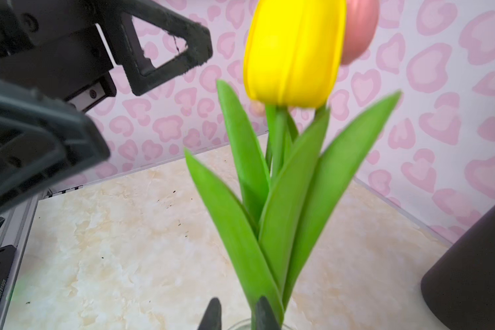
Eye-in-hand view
**Question:** Say how far the tool tip is from the black vase. Reply in plain English.
**Answer:** I'd put it at 33.1cm.

